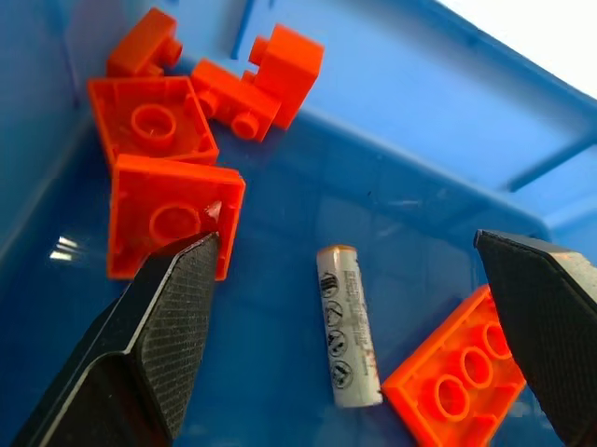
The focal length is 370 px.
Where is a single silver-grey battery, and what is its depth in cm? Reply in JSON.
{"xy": [347, 326], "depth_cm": 12.3}
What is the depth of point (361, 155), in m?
0.172
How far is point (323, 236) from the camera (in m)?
0.146
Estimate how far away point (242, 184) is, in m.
0.106
